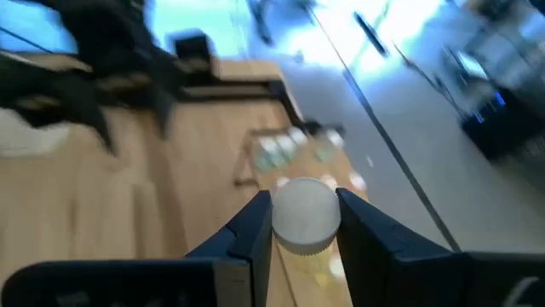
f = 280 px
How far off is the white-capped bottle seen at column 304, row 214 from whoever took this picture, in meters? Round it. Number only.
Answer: 0.10
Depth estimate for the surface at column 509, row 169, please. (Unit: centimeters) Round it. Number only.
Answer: 242
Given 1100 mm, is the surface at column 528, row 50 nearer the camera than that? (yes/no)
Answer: no
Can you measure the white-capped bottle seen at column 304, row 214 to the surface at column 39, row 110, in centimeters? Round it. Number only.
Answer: 28
